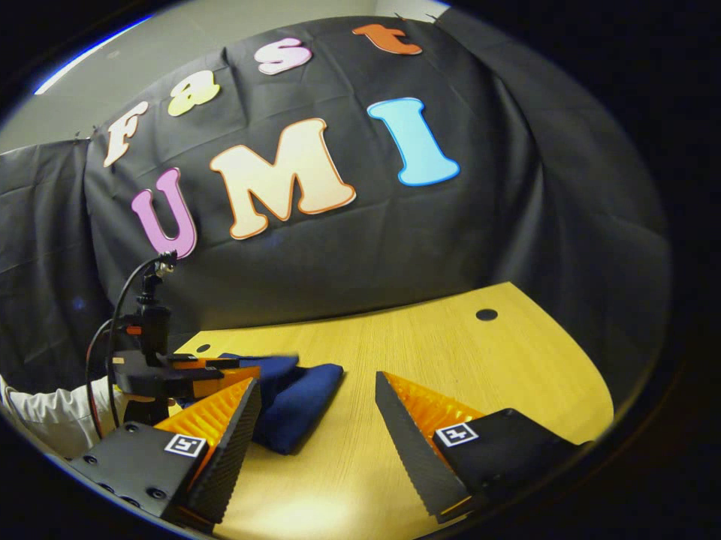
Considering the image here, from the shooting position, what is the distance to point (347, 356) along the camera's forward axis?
518mm

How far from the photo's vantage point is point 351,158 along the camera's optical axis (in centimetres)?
56.6

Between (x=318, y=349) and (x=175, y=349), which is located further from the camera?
(x=175, y=349)

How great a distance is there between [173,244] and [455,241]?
861 millimetres

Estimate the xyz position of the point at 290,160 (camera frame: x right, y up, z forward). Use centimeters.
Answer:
(-17.4, 33.4, 56.3)

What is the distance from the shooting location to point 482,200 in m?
0.59

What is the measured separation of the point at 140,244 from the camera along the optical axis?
0.59 meters

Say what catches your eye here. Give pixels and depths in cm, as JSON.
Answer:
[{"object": "jeans", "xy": [302, 397], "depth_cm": 36.4}]

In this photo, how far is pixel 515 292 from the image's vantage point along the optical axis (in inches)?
22.90

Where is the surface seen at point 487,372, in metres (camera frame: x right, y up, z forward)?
(0.241, -0.202, 0.355)

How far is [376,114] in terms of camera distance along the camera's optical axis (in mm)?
528

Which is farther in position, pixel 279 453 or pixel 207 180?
pixel 207 180

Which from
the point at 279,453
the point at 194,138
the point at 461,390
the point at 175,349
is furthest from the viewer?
the point at 175,349

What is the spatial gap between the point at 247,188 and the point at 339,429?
67.3 cm

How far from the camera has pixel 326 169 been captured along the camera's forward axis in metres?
0.57

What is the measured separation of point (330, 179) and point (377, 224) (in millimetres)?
178

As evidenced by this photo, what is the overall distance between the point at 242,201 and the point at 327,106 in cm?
39.8

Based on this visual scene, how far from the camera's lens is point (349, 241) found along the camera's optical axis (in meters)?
0.63
